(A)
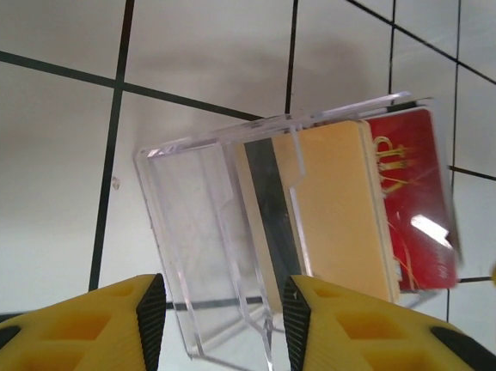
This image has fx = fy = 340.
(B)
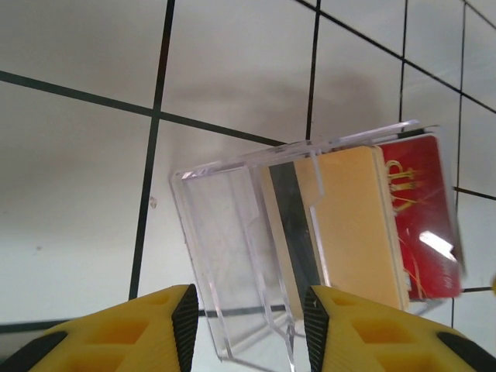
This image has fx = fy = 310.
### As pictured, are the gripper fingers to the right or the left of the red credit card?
left

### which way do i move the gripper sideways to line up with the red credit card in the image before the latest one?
right

